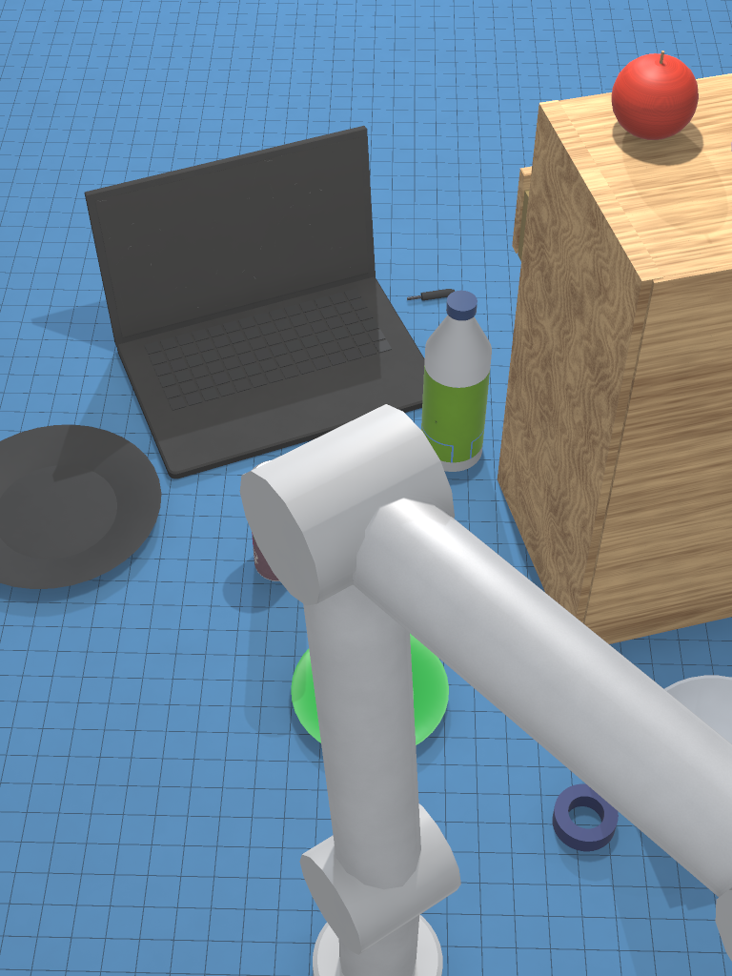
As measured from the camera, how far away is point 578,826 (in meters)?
1.292

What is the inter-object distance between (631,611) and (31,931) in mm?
618

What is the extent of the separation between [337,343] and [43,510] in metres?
0.392

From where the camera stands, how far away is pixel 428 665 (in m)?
1.409

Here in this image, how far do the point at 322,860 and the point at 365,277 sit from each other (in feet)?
2.915

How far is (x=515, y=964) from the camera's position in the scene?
1231mm

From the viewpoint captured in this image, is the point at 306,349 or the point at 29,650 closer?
the point at 29,650

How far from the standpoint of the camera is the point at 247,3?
2.181m

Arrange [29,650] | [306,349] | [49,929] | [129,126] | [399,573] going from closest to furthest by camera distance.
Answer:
1. [399,573]
2. [49,929]
3. [29,650]
4. [306,349]
5. [129,126]

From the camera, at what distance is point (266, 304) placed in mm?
1737

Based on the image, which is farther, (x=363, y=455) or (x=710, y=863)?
(x=363, y=455)

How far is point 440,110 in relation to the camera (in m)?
2.011

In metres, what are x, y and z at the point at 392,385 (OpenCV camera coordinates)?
(0.030, -0.115, 1.652)

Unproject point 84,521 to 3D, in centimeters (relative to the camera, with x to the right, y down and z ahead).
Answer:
(-29.4, 3.5, 153.3)

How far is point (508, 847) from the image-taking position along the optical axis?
4.264 feet

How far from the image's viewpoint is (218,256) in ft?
5.482

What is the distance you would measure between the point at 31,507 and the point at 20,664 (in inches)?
7.68
